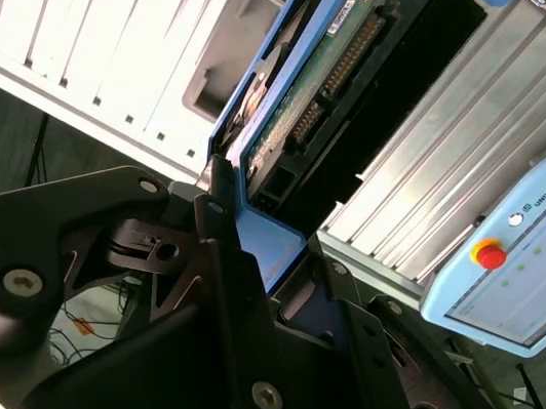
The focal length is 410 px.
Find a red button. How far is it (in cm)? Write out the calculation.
Pixel: (491, 256)
Opposite edges: (482, 248), (500, 266)
Size in pixels = sqrt((500 - 482)^2 + (266 - 248)^2) = 25 px
Actual size: about 3.0 cm
Distance = focal length * actual size / size in pixels = 410 * 3.0 / 25 = 49.2 cm
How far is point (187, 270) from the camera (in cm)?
10.3
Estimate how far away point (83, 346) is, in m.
1.597
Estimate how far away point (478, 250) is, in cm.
48.7
